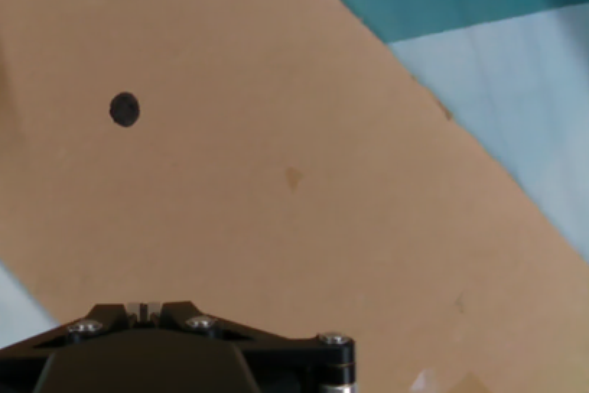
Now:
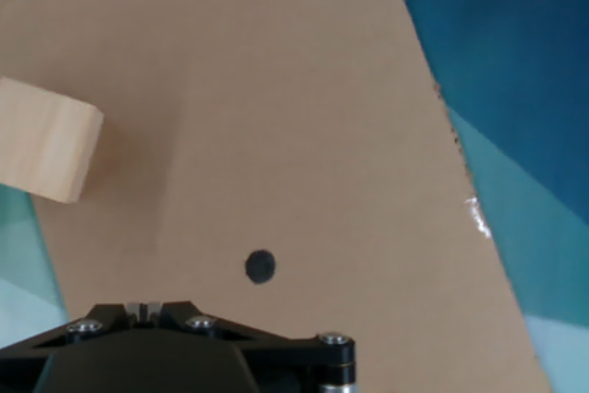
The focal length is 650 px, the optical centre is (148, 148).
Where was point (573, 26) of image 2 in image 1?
out of view
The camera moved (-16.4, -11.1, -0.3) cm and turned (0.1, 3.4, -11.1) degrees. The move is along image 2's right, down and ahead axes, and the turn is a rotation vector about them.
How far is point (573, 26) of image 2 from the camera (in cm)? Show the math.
Match in image 1: out of view, so can't triangulate
Depth ≈ 44.3 cm
